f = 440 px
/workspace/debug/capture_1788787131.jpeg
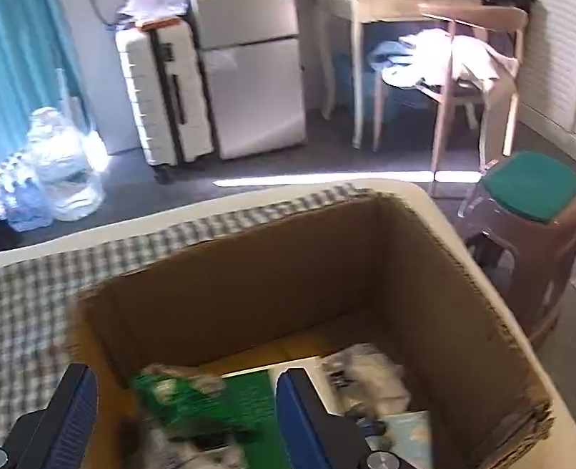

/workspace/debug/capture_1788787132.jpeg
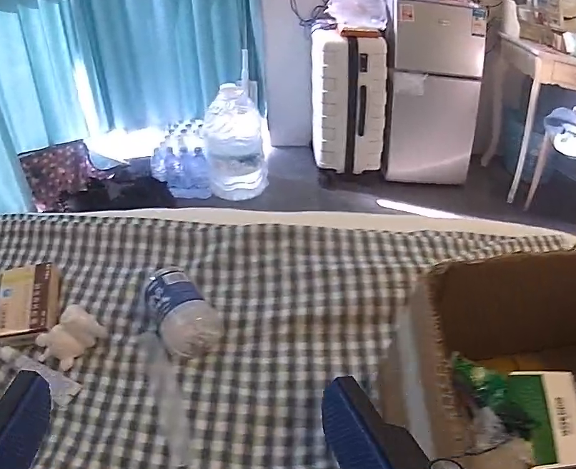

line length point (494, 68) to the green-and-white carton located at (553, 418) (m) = 1.970
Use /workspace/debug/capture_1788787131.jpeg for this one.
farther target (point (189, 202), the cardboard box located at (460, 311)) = point (189, 202)
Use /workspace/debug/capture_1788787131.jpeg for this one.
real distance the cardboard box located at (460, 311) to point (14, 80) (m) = 2.130
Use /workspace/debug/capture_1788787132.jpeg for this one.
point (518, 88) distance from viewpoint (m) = 1.844
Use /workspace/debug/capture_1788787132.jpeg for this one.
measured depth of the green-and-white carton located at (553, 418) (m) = 0.297
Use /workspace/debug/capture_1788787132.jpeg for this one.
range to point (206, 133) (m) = 1.672
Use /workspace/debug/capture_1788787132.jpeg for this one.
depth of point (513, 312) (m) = 0.381
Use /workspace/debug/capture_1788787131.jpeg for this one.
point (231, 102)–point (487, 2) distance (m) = 1.284
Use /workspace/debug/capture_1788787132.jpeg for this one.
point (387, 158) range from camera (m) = 1.851
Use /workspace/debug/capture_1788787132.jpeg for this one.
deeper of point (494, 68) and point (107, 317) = point (494, 68)
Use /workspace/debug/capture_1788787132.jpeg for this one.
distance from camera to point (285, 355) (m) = 0.448
